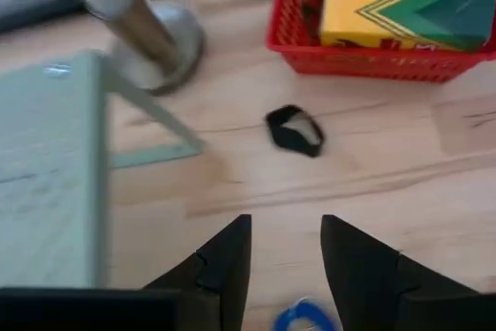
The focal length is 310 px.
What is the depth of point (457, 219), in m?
0.227
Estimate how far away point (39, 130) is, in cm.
15.8
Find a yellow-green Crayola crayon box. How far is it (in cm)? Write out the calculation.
Pixel: (385, 24)
Endpoints: (320, 25), (491, 25)
Span in the image = 491 − 320 = 171 px
Physical span ≈ 9.8 cm
Depth = focal length × physical span ÷ span in the image = 310 × 9.8 ÷ 171 = 17.8 cm
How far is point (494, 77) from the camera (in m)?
0.241
